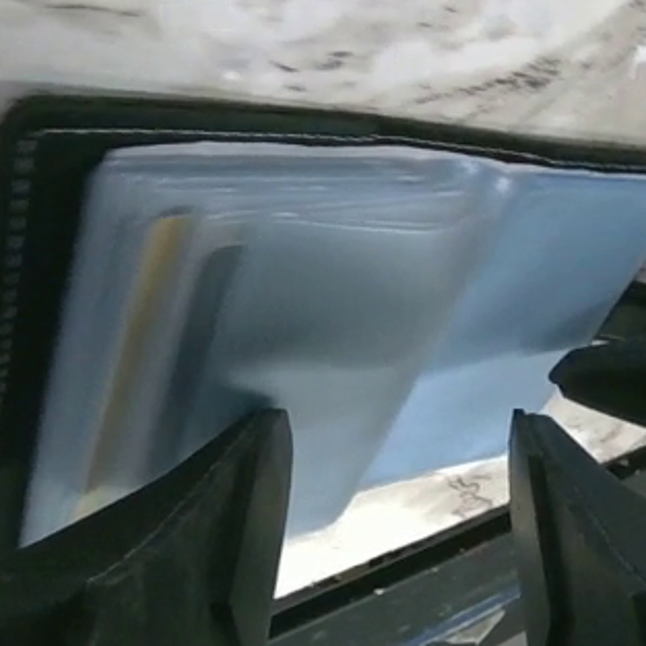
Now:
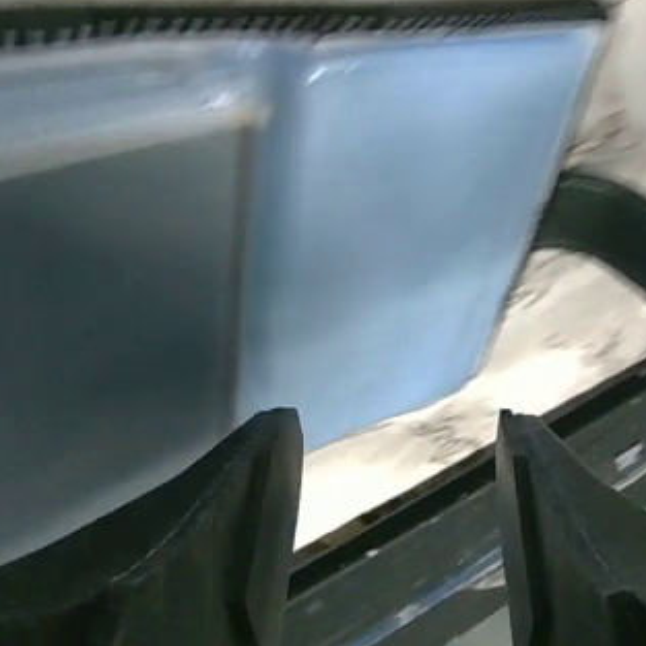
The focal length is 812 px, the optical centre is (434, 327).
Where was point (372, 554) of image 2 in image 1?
[379, 592]
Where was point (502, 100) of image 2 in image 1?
[611, 224]
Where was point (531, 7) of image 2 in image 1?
[640, 157]
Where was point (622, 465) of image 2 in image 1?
hidden
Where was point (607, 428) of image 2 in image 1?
hidden
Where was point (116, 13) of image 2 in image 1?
[388, 125]
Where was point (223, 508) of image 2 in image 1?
on the gripper
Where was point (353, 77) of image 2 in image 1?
[525, 194]
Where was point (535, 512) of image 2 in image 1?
on the gripper
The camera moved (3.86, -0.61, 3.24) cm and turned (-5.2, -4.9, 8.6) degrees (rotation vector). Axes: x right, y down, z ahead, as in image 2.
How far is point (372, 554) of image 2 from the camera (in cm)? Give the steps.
In image 1: (379, 592)
Lens distortion: small
With the camera's turn undone = (379, 592) rotated by (5.2, 4.9, -8.6) degrees = (483, 513)
Disparity in x = 483 - 372 = 111 px
Pixels from centre = 483 - 434 = 49 px
Depth = (focal length * move right - pixels from centre * move ahead) / disparity = (812 * 3.86 - 49 * 3.24) / 111 = (3134.32 - 158.76) / 111 = 2975.56 / 111 = 26.8 cm
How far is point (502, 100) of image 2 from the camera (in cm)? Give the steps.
In image 1: (611, 224)
Lens distortion: small
With the camera's turn undone = (611, 224) rotated by (5.2, 4.9, -8.6) degrees = (665, 113)
Disparity in x = 665 - 502 = 163 px
Pixels from centre = 665 - 434 = 231 px
Depth = (focal length * move right - pixels from centre * move ahead) / disparity = (812 * 3.86 - 231 * 3.24) / 163 = (3134.32 - 748.44) / 163 = 2385.88 / 163 = 14.6 cm
